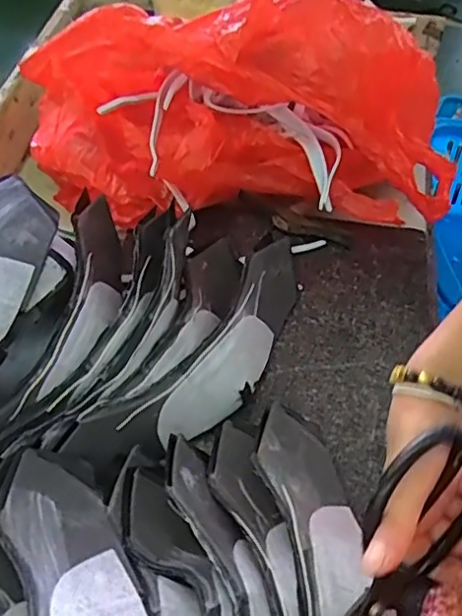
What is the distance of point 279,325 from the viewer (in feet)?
1.93

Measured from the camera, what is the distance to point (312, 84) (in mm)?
581

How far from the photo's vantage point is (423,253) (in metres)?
0.66

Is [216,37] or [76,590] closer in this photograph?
[76,590]

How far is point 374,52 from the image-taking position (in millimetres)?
562

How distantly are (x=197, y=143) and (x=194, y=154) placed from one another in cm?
1.1

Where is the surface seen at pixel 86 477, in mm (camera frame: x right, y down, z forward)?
(-110, 130, 464)

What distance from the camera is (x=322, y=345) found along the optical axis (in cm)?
58.7

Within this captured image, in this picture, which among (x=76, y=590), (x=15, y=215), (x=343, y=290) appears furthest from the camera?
(x=343, y=290)

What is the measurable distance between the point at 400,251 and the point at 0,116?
501 millimetres

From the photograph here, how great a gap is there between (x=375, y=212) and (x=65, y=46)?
1.219 ft

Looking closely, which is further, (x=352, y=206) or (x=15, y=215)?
(x=352, y=206)

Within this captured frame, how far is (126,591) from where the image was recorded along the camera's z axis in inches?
15.33

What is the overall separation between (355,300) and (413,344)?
7.6cm

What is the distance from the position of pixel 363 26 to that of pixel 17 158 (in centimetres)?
46.5

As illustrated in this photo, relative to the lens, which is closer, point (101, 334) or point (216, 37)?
point (101, 334)

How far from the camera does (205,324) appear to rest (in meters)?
0.55

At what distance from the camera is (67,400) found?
483 mm

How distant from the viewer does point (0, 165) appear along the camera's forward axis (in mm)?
751

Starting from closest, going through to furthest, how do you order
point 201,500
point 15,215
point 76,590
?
1. point 76,590
2. point 201,500
3. point 15,215

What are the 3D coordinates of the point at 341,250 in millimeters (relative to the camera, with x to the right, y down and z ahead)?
(122, -64, 660)

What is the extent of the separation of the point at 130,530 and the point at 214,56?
423mm

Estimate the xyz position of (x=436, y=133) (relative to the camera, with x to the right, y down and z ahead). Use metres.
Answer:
(0.339, -0.288, 0.978)
